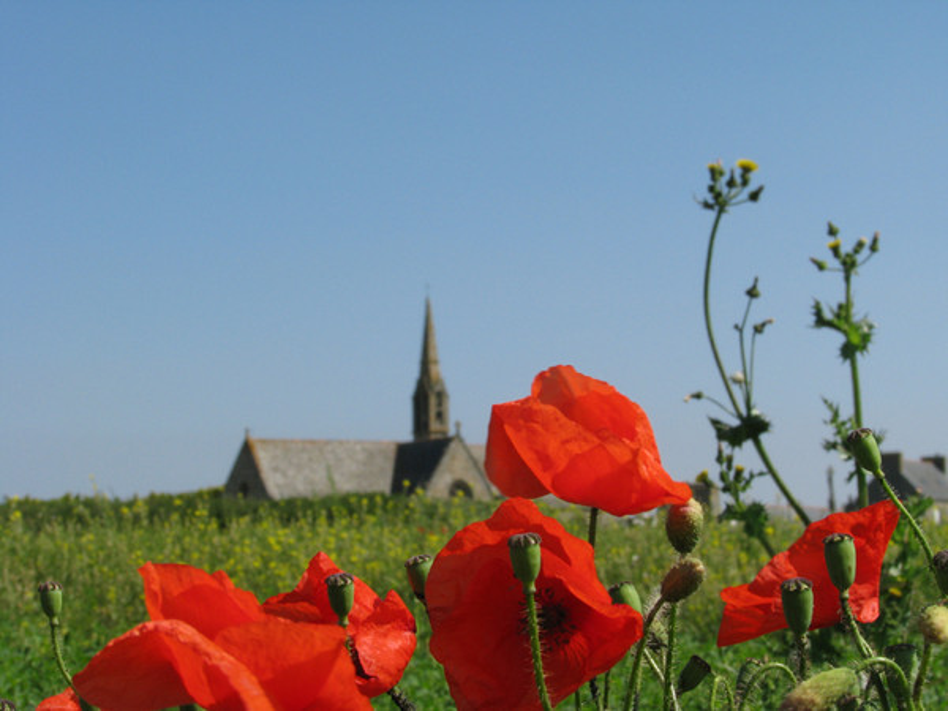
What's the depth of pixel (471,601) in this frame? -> It's 48.8 cm away.
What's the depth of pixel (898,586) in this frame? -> It's 115.3 cm away.
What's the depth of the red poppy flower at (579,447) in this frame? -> It's 49.4 cm away.
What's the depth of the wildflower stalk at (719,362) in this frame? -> It's 117.2 cm away.
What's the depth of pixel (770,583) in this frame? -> It's 53.3 cm away.
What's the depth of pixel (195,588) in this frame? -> It's 48.8 cm away.
